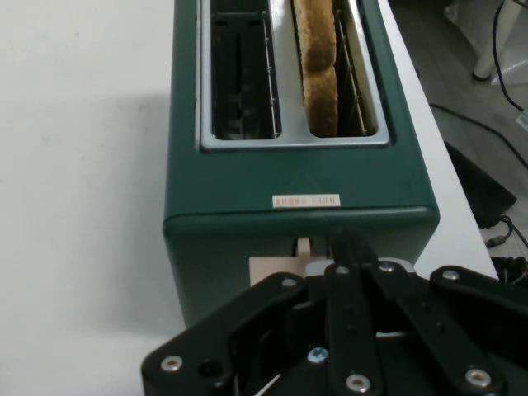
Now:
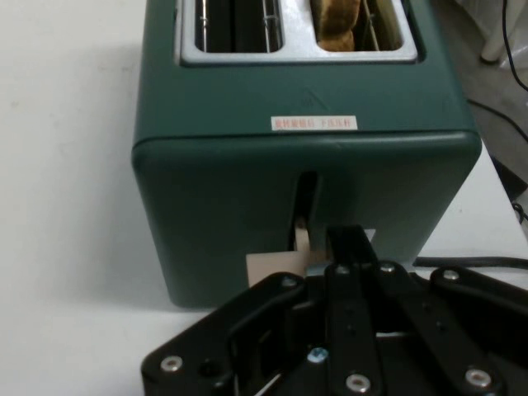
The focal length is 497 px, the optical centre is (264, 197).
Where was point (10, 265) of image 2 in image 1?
[46, 296]
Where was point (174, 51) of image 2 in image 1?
[195, 138]
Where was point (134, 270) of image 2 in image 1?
[154, 300]
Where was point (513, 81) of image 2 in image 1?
[503, 97]
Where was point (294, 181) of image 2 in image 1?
[291, 244]
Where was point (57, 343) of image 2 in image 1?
[89, 366]
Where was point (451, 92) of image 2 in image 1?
[416, 173]
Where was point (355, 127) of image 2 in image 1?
[339, 204]
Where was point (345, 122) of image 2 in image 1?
[330, 200]
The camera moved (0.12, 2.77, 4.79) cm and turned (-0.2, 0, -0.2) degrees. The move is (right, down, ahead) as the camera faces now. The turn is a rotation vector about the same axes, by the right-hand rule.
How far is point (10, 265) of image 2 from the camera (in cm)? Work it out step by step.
Match in image 1: (46, 296)
Lens distortion: small
With the camera's turn undone = (46, 296) rotated by (0.2, 0, 0.2) degrees = (46, 293)
Parallax in x = 46 - 10 = 36 px
Pixels from centre = 46 - 264 = -218 px
Depth = (focal length × move right - pixels from centre × move ahead) / parallax = (497 × 0.12 - (-218) × 4.79) / 36 = (59.64 - (-1044.22)) / 36 = 1103.86 / 36 = 30.7 cm
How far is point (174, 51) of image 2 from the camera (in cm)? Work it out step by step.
Match in image 1: (195, 138)
Lens distortion: small
With the camera's turn undone = (195, 138) rotated by (0.2, 0, 0.2) degrees = (195, 136)
Parallax in y = 136 - 51 = 85 px
Pixels from centre = 136 - 197 = -61 px
Depth = (focal length × move down - pixels from centre × move ahead) / parallax = (497 × 2.77 - (-61) × 4.79) / 85 = (1376.69 - (-292.19)) / 85 = 1668.88 / 85 = 19.6 cm
